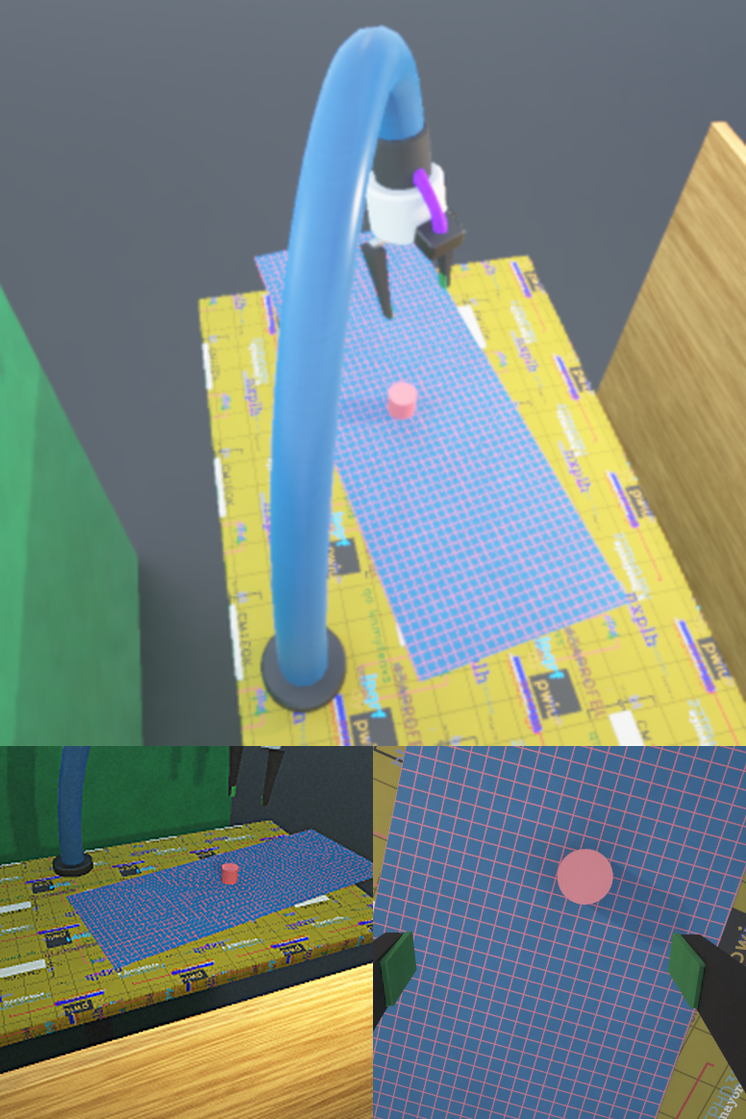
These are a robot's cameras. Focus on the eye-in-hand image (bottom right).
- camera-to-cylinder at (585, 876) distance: 263 mm.
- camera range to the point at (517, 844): 292 mm.
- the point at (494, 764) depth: 281 mm.
